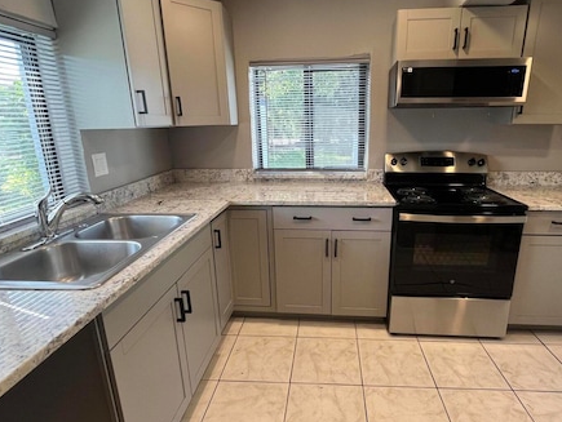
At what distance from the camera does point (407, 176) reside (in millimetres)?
2564

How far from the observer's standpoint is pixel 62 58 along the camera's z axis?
1.85m

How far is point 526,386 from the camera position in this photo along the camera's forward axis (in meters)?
1.77

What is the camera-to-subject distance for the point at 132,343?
1.29m

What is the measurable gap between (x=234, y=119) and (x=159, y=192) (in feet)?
2.59

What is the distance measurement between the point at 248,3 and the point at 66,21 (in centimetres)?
131

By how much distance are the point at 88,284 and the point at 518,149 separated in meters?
2.87

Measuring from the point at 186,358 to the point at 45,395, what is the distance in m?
0.62

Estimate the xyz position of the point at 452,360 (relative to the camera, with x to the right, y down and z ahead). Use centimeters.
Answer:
(108, 93, 202)

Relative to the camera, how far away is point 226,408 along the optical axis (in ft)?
5.93

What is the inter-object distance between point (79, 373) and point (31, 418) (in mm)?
231

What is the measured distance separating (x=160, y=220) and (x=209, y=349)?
798mm

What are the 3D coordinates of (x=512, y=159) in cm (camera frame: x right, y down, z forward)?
(182, -40, 248)

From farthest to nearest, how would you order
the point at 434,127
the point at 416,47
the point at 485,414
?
the point at 434,127
the point at 416,47
the point at 485,414

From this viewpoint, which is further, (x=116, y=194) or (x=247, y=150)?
(x=247, y=150)

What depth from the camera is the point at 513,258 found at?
2.02 m

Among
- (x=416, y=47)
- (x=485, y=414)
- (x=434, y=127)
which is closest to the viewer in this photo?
(x=485, y=414)

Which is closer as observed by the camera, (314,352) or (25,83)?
(25,83)

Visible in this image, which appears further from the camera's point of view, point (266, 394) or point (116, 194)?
point (116, 194)

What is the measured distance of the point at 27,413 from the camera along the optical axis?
3.93ft

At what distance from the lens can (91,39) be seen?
71.0 inches

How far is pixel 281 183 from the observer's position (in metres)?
2.81

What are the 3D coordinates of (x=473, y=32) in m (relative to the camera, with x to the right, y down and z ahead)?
(1.23, -1.13, 2.03)
